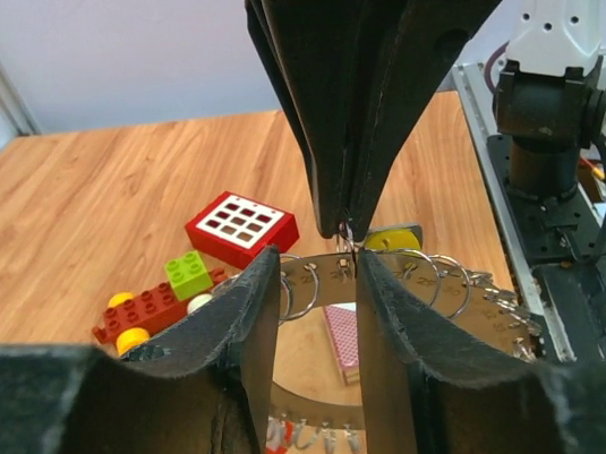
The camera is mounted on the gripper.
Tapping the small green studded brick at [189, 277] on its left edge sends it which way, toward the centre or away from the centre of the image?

toward the centre

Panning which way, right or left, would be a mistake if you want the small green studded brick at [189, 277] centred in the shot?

right

